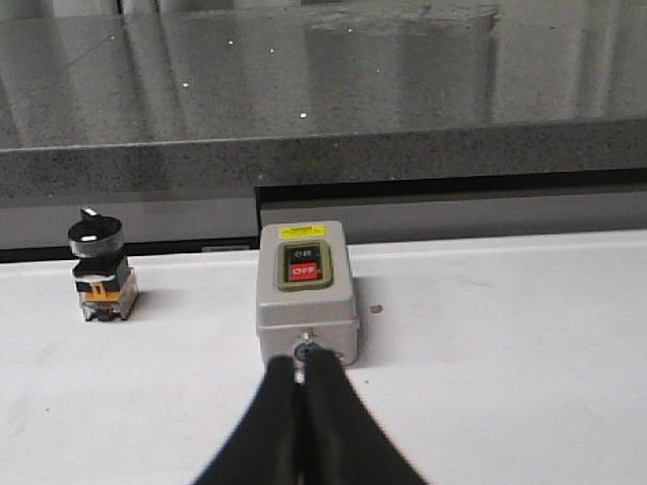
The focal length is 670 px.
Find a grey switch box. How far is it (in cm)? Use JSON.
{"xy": [307, 304], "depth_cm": 37.6}
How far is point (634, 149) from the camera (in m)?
0.48
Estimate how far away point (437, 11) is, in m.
0.91
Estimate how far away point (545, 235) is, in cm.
53.0
